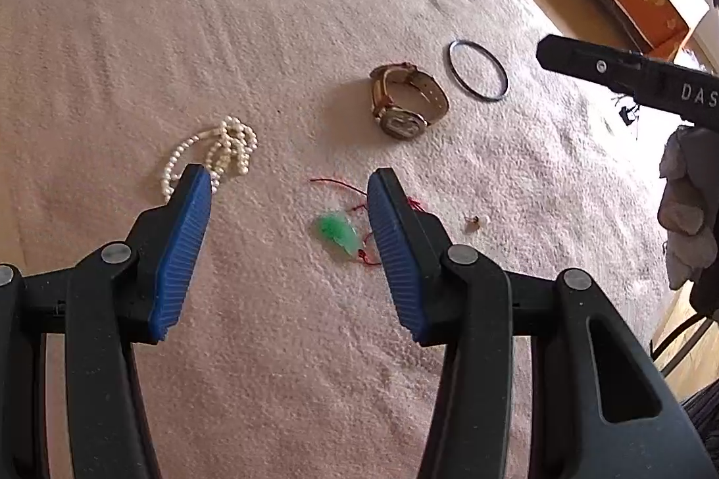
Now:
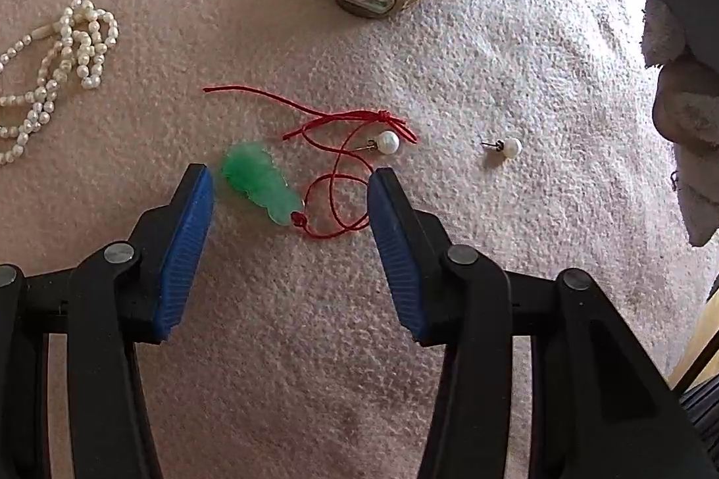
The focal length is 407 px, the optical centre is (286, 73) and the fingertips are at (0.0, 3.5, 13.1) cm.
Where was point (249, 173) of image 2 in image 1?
[335, 228]
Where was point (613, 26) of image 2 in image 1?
[572, 137]
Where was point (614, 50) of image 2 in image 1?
[570, 155]
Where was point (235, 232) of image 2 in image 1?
[327, 259]
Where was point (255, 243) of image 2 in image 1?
[336, 266]
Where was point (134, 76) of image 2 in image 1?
[268, 168]
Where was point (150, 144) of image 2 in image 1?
[280, 209]
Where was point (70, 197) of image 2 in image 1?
[232, 236]
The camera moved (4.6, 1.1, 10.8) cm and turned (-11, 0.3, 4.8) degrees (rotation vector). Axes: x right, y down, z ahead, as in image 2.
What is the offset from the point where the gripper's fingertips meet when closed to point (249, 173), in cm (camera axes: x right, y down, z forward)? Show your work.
In image 1: (335, 228)
Lens distortion: too large to triangulate
Depth by eye ≈ 13.1 cm
Right of the camera = (x - centre x) · depth / focal length = (249 - 286) · 13.1 / 407 = -1.2 cm
Down from the camera = (y - centre y) · depth / focal length = (173 - 73) · 13.1 / 407 = 3.2 cm
From the fingertips = (right, down, depth) - fingertips = (-1.2, 3.2, 13.1) - (0.0, 3.5, 13.1) = (-1.2, -0.3, 0.0) cm
If I closed now, would that point be between the fingertips? yes
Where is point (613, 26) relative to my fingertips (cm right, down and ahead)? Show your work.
In image 1: (572, 137)
Lens distortion: too large to triangulate
Depth by eye ≈ 22.4 cm
Right of the camera ≈ 23.9 cm
Down from the camera ≈ -3.4 cm
From the fingertips = (right, down, depth) - fingertips = (23.9, -3.4, 22.4) - (0.0, 3.5, 13.1) = (23.9, -6.9, 9.3) cm
If I closed now, would that point be between the fingertips? no
